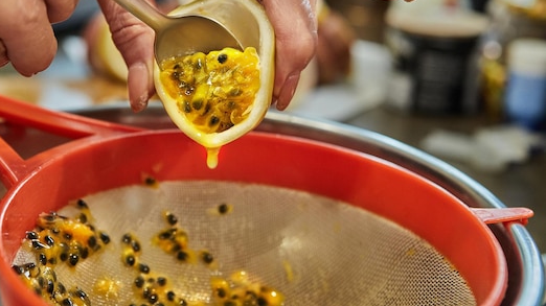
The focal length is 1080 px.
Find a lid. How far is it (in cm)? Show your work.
Position in the image: (439, 22)
Endpoints: (387, 20), (487, 24)
Size in pixels = sqrt((487 - 387)^2 + (24 - 20)^2) = 100 px
Real size ≈ 8.4 cm
Distance from the camera = focal length * real size / size in pixels = 1080 * 8.4 / 100 = 90.7 cm
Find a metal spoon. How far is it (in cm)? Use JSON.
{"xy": [162, 24], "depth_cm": 49.6}
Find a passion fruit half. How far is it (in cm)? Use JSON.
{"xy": [221, 76], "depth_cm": 49.7}
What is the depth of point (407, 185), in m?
0.502
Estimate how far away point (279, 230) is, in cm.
54.4
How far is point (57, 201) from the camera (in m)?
0.499
